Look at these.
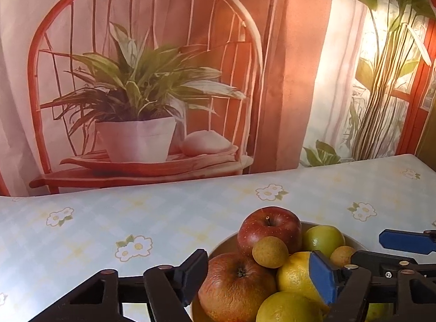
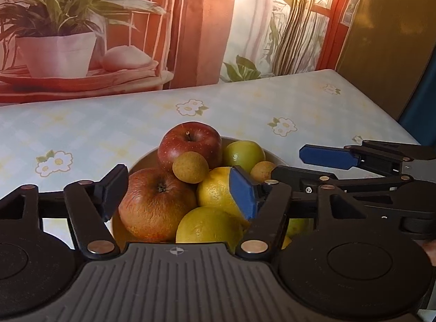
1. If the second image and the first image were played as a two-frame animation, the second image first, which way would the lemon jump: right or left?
right
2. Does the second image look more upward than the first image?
no
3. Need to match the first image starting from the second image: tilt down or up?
up
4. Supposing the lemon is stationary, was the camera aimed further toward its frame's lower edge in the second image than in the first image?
yes
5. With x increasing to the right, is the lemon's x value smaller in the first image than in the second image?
no
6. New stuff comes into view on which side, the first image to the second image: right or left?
right
